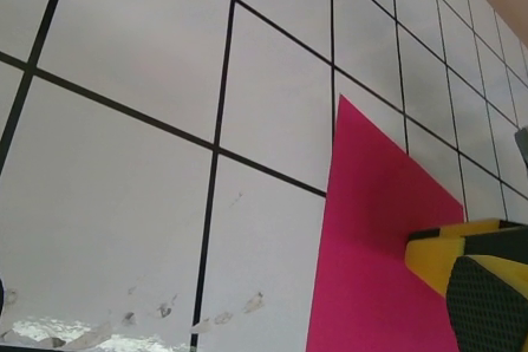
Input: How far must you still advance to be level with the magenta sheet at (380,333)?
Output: approx. 5.1 inches
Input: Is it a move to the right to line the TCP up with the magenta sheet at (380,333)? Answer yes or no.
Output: yes
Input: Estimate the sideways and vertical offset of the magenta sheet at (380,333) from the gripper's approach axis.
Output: right by 3.9 inches; down by 7.2 inches
